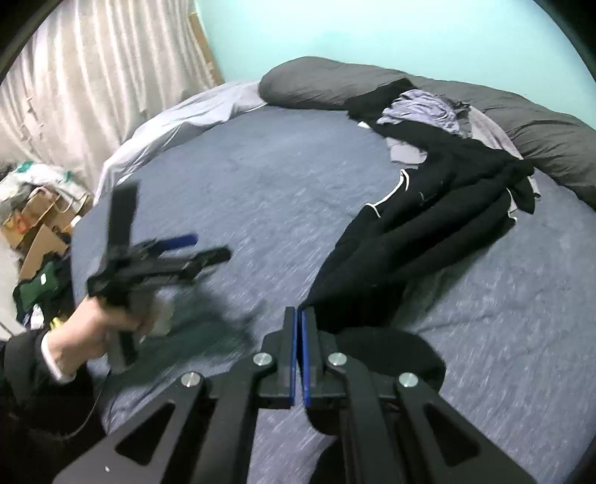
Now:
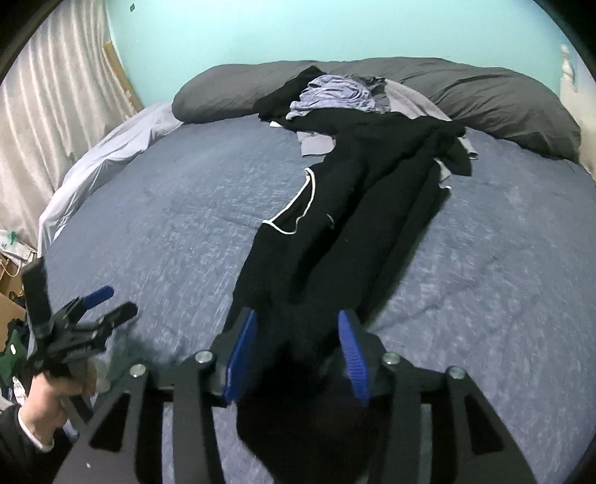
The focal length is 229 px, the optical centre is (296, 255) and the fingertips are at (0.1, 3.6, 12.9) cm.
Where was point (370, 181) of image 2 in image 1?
[455, 184]
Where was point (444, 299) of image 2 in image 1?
[499, 313]
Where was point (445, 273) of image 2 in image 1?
[502, 292]
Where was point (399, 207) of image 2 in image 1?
[473, 213]
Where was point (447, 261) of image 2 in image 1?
[505, 283]
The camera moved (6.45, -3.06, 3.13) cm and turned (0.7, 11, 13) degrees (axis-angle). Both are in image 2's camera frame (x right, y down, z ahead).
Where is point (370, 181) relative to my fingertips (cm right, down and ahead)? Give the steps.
Same point in image 1: (455, 184)
Lens distortion: too large to triangulate
Depth by eye ≈ 32.1 cm
Right of the camera ≈ 11.1 cm
Down from the camera ≈ -11.2 cm
From the fingertips = (right, down, depth) - fingertips = (11.1, -11.2, 32.1) - (0.1, 3.6, 12.9) = (11.0, -14.8, 19.2) cm
Is that point where the fingertips would close? no
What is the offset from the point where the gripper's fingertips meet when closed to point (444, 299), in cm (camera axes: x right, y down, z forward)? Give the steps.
Same point in image 1: (499, 313)
Lens distortion: too large to triangulate
Depth by eye ≈ 23.2 cm
Right of the camera ≈ 17.9 cm
Down from the camera ≈ 5.3 cm
From the fingertips = (right, down, depth) - fingertips = (17.9, 5.3, 23.2) - (0.1, 3.6, 12.9) = (17.8, 1.7, 10.3) cm
Is that point where the fingertips would close? no
